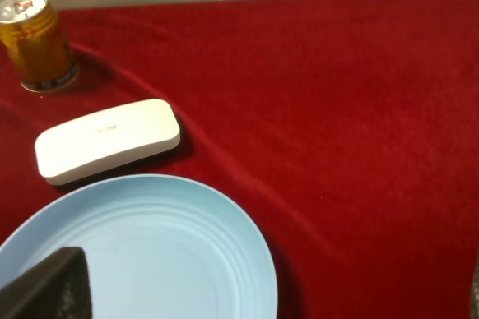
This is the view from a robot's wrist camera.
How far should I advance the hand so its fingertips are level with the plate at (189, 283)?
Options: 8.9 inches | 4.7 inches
8.9 inches
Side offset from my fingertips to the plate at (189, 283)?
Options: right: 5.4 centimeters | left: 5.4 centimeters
left: 5.4 centimeters
